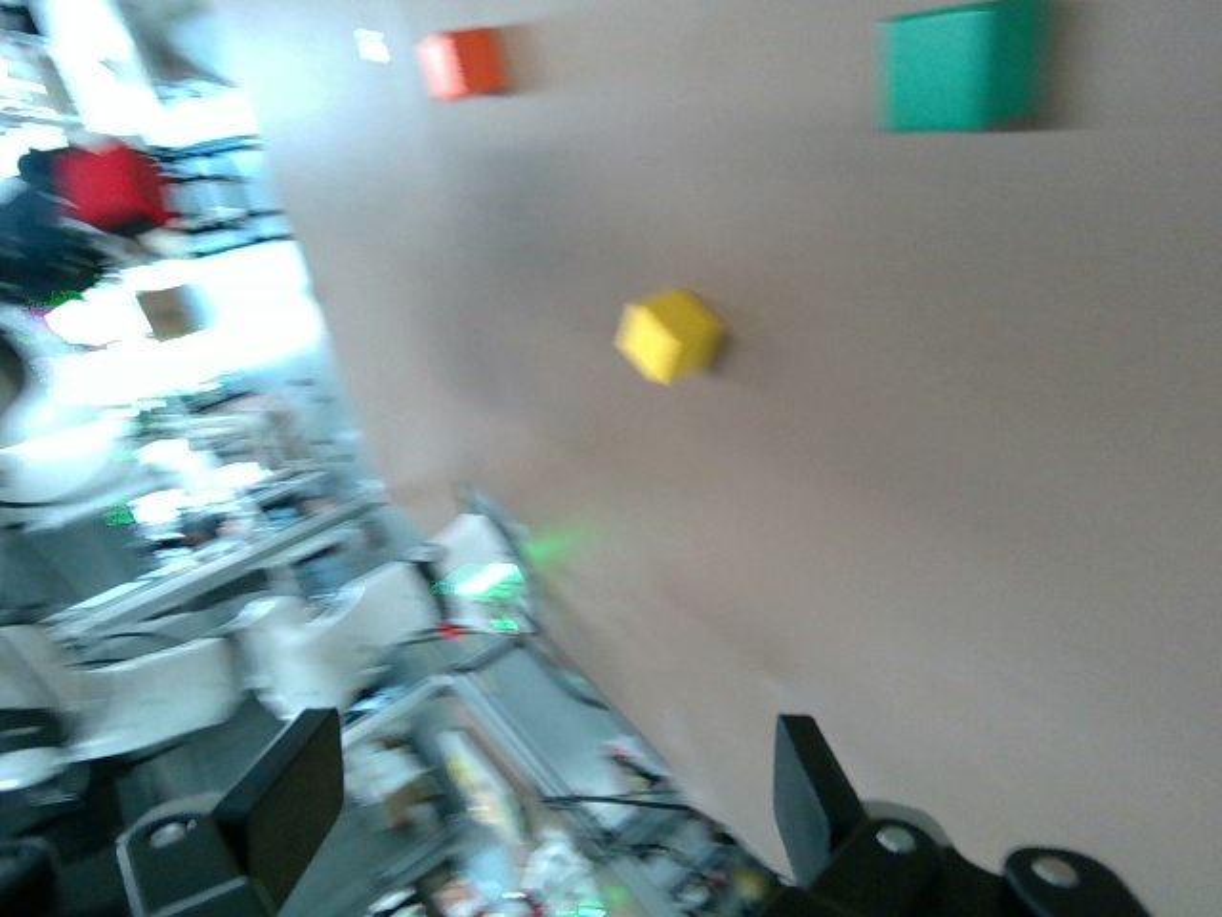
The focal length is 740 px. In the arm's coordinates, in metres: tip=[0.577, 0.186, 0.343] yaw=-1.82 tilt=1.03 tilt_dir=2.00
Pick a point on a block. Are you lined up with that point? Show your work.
Block: at (669, 335)
Spot straight below the gripper: (1186, 293)
Gap right in the picture ≈ -0.283 m
Gap up in the picture ≈ -0.129 m
Picture right, in the arm's axes = (cos(yaw), sin(yaw)) = (cos(-1.82), sin(-1.82)) = (-0.247, -0.969)
Picture up, in the arm's axes = (-sin(yaw), cos(yaw)) = (0.969, -0.247)
Move = gap right * picture right + gap up * picture up = -0.283 * (-0.247, -0.969) + (-0.129) * (0.969, -0.247) = (-0.055, 0.306) m
Goal = tip + move = (0.577, 0.186) + (-0.055, 0.306) = (0.522, 0.492) m
Length of the move = sqrt((-0.055)^2 + 0.306^2) = 0.311 m
Lined up (within 0.02 m)? 0.311 >= 0.02, so no
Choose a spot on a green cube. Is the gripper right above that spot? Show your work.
Green cube: at (961, 65)
Spot straight below the gripper: (1186, 293)
Gap right in the picture ≈ -0.107 m
Gap up in the picture ≈ 0.081 m
Picture right, in the arm's axes = (cos(yaw), sin(yaw)) = (cos(-1.82), sin(-1.82)) = (-0.247, -0.969)
Picture up, in the arm's axes = (-sin(yaw), cos(yaw)) = (0.969, -0.247)
Move = gap right * picture right + gap up * picture up = -0.107 * (-0.247, -0.969) + 0.081 * (0.969, -0.247) = (0.105, 0.084) m
Goal = tip + move = (0.577, 0.186) + (0.105, 0.084) = (0.682, 0.270) m
Length of the move = sqrt(0.105^2 + 0.084^2) = 0.134 m
Lined up (within 0.02 m)? 0.134 >= 0.02, so no
